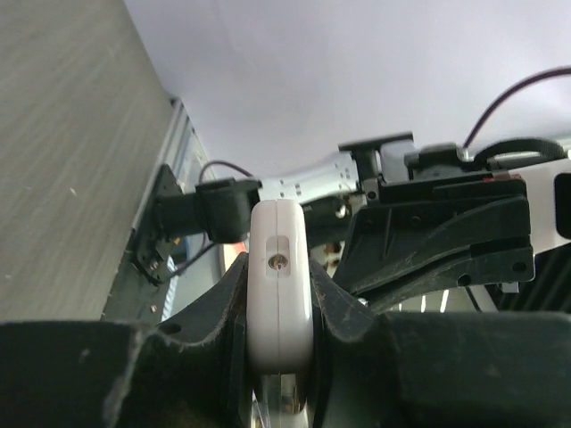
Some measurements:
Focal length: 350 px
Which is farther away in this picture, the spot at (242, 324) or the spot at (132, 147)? the spot at (132, 147)
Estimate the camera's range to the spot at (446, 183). 22.7cm
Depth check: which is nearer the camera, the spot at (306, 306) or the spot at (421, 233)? the spot at (306, 306)
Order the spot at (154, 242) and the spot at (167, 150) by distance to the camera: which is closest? the spot at (154, 242)
